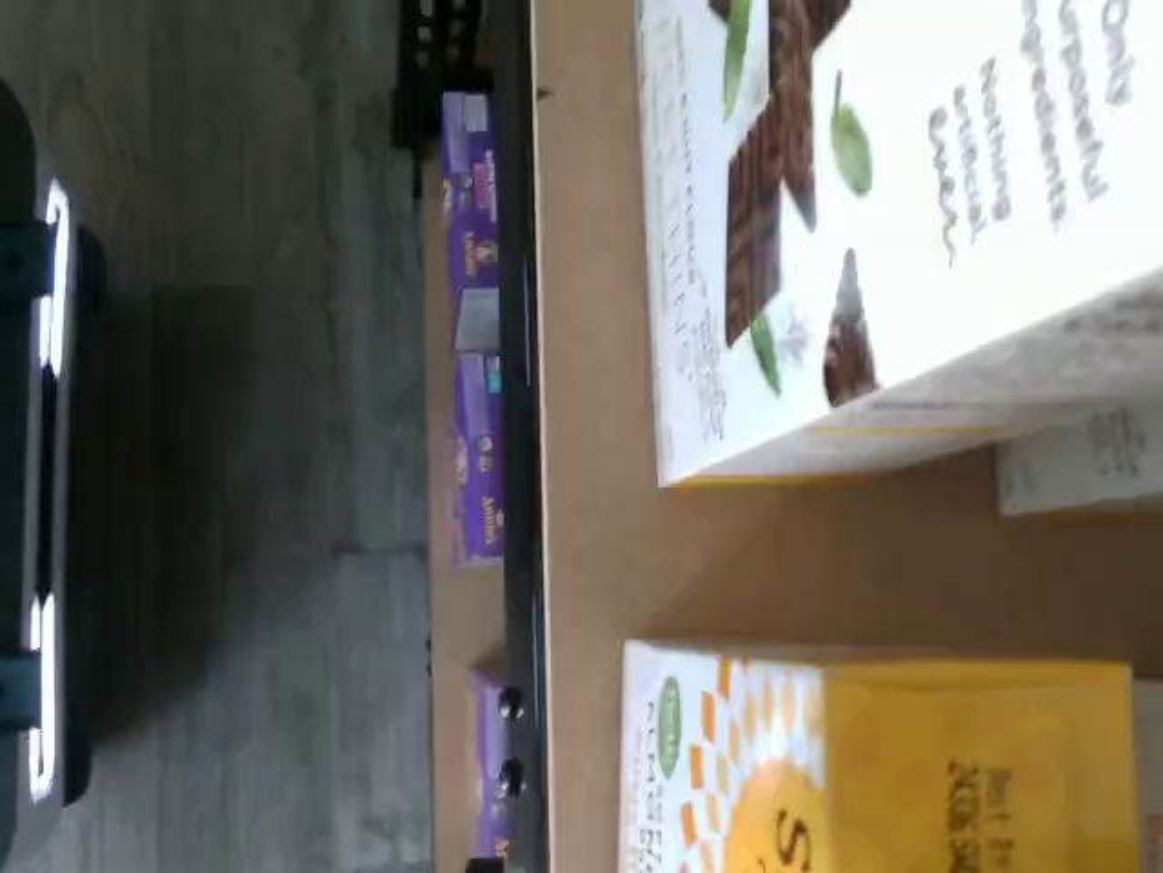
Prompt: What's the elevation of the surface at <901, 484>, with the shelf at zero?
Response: 0.0 cm

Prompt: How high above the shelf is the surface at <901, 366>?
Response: 13.5 cm

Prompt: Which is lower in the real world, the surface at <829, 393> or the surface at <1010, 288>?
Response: The surface at <829, 393>

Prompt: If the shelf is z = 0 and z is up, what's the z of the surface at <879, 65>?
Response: 13.9 cm

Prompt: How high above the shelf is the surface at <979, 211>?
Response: 15.9 cm

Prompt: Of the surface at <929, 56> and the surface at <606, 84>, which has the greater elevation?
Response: The surface at <929, 56>

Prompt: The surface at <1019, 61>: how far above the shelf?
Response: 16.9 cm

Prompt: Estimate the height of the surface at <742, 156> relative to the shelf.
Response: 8.4 cm

